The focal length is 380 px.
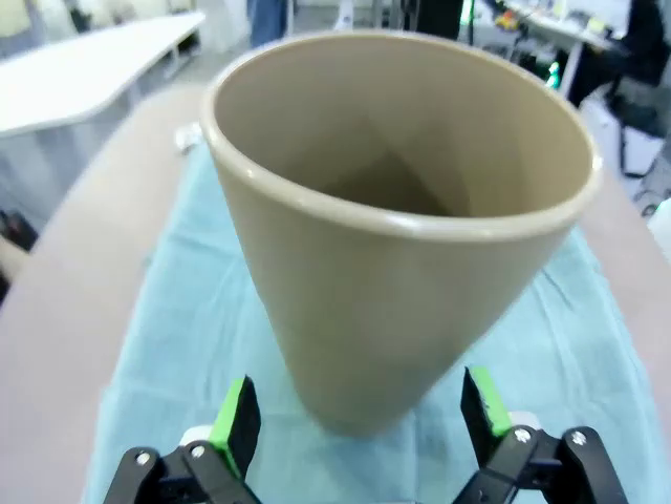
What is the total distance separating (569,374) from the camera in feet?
0.656

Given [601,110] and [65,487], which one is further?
[601,110]

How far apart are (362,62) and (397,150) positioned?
3.1cm

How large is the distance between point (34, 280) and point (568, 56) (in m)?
2.211

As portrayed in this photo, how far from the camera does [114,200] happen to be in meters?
0.309

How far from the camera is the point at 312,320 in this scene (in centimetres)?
8.2

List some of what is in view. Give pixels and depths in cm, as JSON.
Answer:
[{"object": "tumbler", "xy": [399, 242], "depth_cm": 5.3}]

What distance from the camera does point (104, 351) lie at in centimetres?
20.8

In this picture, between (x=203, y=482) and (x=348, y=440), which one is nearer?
(x=203, y=482)

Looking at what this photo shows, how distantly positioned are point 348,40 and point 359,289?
0.076 m

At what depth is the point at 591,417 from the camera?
175 millimetres

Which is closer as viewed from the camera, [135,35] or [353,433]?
[353,433]

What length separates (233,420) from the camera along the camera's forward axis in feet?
0.333

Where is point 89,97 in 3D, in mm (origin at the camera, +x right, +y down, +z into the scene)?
(-438, -287, 539)

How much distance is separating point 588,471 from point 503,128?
92 millimetres

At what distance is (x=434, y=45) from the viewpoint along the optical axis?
0.314 feet

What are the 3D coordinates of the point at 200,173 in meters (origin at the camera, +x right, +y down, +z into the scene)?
(-0.109, -0.069, 0.294)

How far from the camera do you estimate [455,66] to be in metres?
0.096
